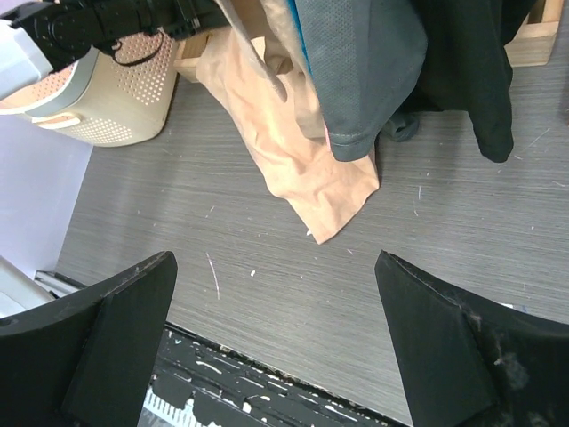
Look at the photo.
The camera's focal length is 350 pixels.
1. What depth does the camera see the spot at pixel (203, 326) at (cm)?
The spot at pixel (203, 326) sits 54.6 cm from the camera.
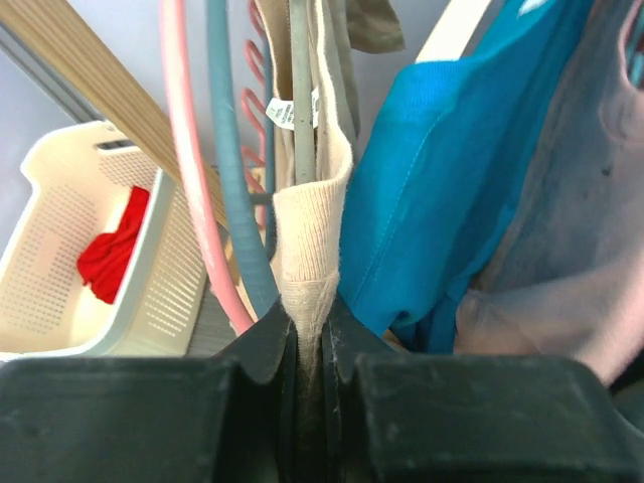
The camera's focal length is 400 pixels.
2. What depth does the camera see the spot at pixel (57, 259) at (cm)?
The spot at pixel (57, 259) sits 67.2 cm from the camera.
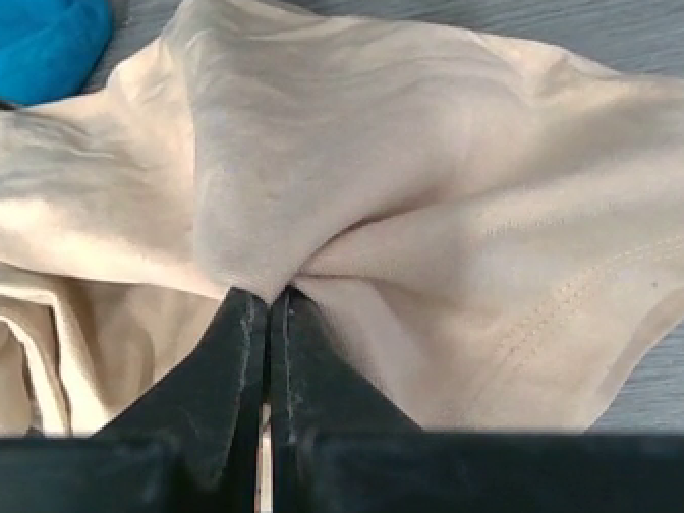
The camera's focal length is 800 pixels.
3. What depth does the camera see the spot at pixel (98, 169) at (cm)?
The spot at pixel (98, 169) sits 29.3 cm from the camera.
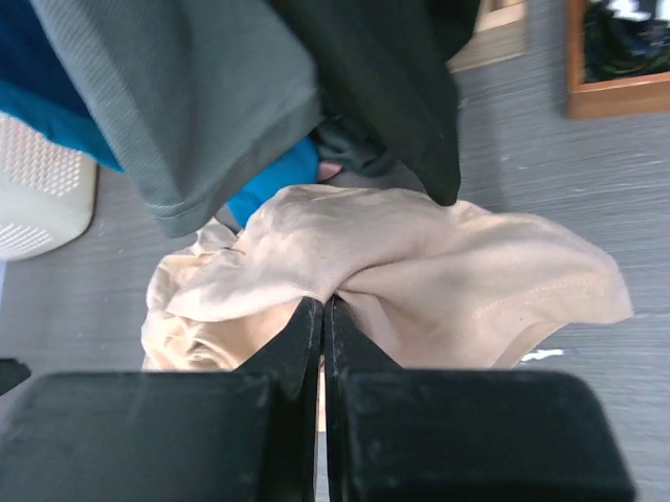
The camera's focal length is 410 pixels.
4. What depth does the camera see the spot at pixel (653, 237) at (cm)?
The spot at pixel (653, 237) sits 32.4 cm from the camera.
